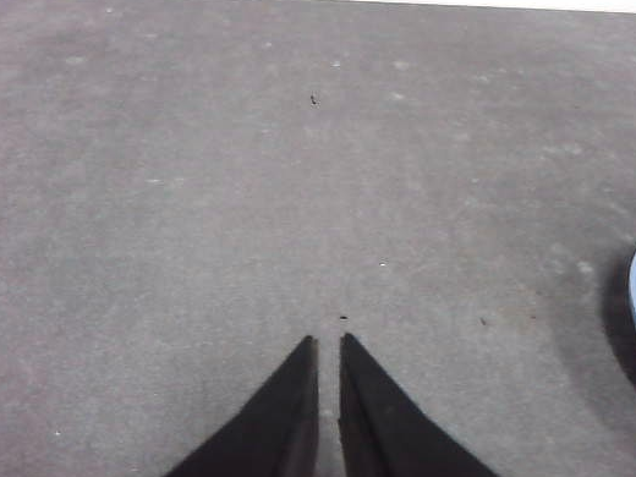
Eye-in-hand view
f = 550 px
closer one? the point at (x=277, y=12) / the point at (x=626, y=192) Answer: the point at (x=626, y=192)
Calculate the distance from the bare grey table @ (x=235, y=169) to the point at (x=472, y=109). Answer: 0.224m
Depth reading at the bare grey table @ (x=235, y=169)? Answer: 0.385m
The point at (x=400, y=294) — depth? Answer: 0.300m
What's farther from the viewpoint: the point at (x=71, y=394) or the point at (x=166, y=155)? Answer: the point at (x=166, y=155)
